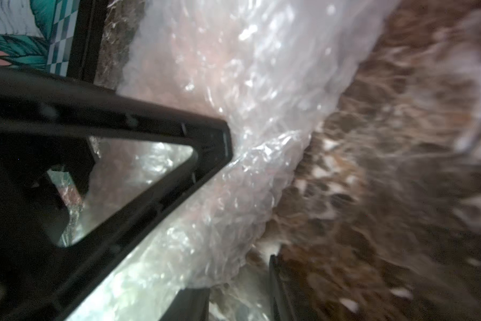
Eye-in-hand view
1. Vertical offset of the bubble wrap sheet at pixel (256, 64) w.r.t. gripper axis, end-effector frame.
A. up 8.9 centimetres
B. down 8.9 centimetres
A
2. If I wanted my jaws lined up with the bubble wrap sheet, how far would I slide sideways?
Right 0.7 centimetres
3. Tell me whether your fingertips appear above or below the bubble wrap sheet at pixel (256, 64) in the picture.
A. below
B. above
A
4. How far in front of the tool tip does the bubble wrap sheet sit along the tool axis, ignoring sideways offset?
1.3 centimetres
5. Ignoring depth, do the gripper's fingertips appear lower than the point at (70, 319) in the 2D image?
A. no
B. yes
A
